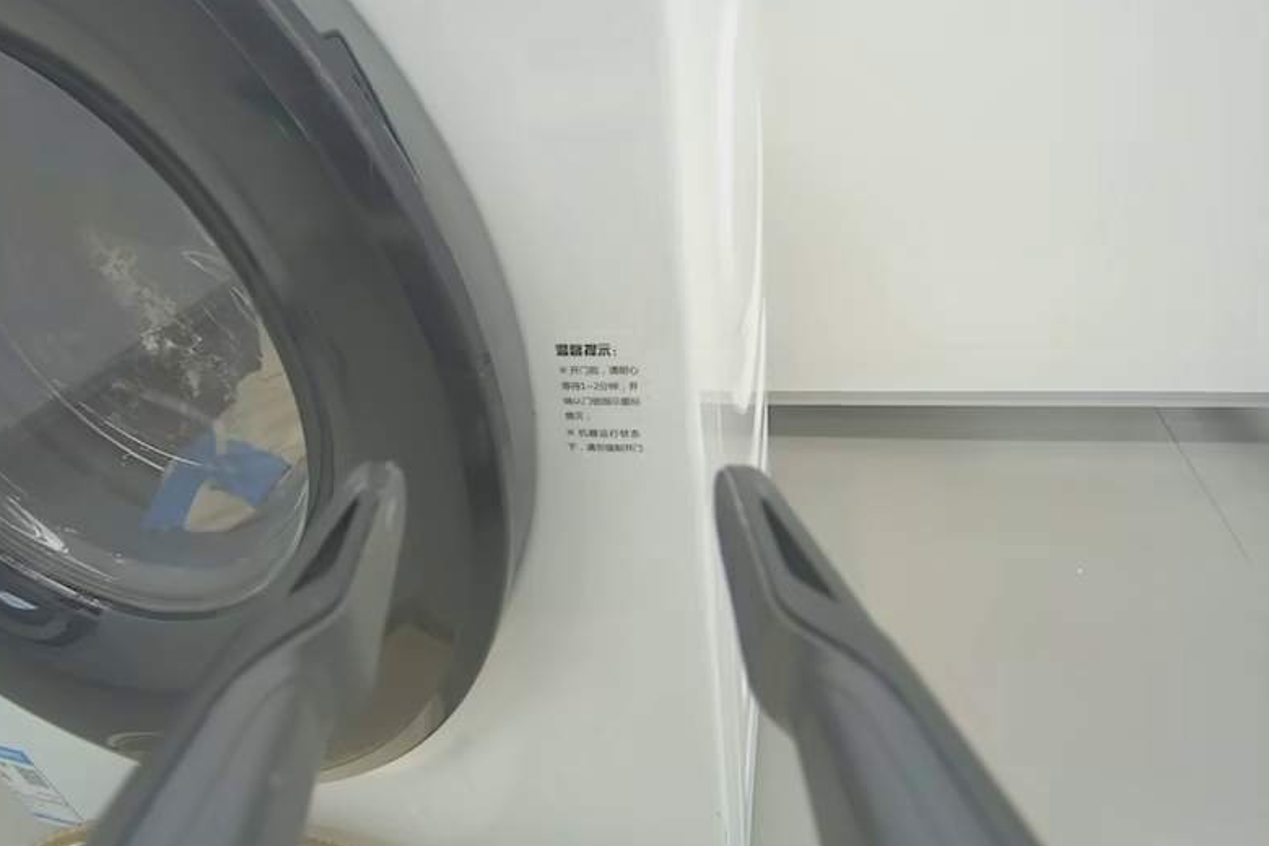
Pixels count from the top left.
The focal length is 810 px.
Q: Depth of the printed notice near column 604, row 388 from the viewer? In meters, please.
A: 0.268 meters.
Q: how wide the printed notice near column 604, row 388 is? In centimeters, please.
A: 2.8 centimeters.
